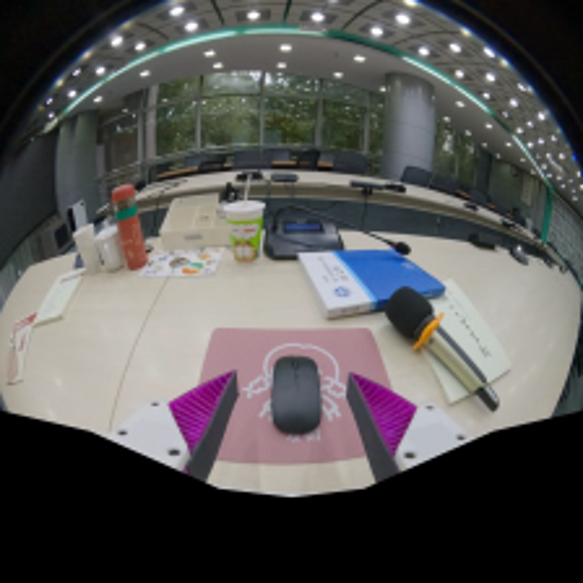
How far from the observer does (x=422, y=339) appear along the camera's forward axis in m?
0.30

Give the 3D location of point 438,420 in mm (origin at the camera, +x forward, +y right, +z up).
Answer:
(78, 71, -63)

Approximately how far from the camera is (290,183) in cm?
149.0

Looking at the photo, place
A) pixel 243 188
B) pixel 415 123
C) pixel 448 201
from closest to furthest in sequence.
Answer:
pixel 243 188 → pixel 448 201 → pixel 415 123

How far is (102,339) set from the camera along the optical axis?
302mm

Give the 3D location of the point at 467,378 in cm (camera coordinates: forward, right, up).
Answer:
(24.3, 26.3, -13.2)

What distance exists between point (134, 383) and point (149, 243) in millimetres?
537

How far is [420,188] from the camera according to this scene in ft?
7.54

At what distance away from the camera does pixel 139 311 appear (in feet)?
1.23

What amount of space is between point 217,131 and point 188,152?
783mm

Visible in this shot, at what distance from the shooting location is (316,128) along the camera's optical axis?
4.30 meters

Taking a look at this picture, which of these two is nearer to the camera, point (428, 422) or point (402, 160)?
point (428, 422)

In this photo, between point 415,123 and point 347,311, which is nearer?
point 347,311

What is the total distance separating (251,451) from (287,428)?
0.05 m

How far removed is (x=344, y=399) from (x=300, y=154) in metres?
2.89

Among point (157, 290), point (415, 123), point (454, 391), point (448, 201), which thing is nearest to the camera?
point (454, 391)

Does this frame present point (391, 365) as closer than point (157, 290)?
Yes

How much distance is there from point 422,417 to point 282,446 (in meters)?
0.18

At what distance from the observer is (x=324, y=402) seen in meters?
0.26

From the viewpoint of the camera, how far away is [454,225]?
7.341 feet

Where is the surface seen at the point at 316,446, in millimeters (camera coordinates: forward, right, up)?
(210, 27, -174)

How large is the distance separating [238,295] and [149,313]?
18.1 centimetres

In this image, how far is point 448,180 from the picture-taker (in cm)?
294.5
